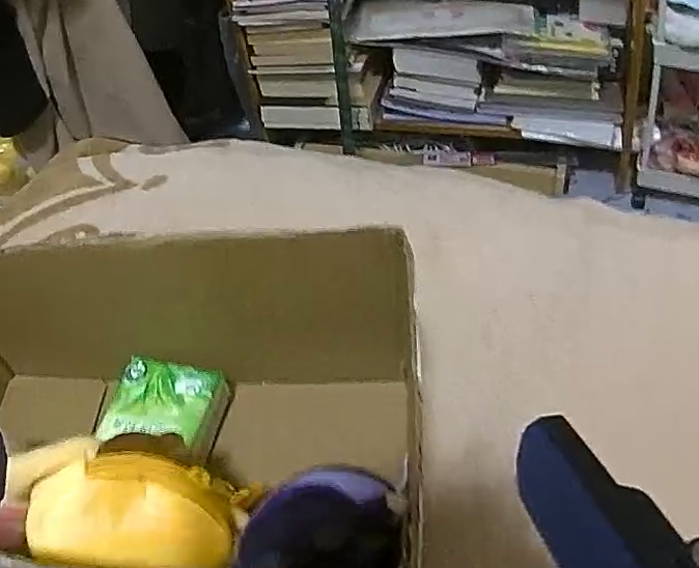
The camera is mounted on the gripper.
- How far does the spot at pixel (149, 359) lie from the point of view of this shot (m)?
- Approx. 0.324 metres
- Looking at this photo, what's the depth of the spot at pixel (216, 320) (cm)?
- Approx. 29.7 centimetres
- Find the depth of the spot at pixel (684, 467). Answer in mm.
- Approx. 281 millimetres
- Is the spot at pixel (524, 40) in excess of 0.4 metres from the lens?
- Yes
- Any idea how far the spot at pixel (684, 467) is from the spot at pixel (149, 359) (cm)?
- Approx. 28.3 centimetres
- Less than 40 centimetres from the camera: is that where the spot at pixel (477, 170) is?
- No
